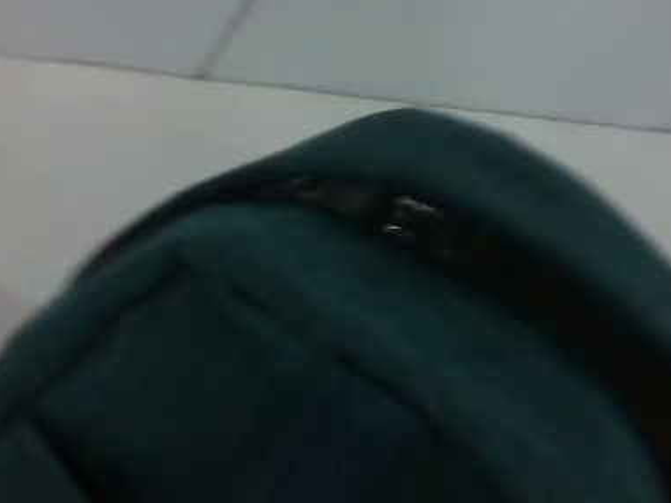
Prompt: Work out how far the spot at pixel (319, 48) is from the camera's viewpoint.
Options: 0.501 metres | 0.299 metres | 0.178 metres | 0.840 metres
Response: 0.501 metres

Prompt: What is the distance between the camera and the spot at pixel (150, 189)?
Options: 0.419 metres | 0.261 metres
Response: 0.419 metres

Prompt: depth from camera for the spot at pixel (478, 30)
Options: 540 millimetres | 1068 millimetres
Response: 540 millimetres

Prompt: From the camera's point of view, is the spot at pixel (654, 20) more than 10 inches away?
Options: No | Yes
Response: Yes

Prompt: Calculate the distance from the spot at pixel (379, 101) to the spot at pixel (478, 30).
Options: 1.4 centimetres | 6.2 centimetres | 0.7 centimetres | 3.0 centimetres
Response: 6.2 centimetres

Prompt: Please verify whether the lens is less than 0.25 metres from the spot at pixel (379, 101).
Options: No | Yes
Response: No

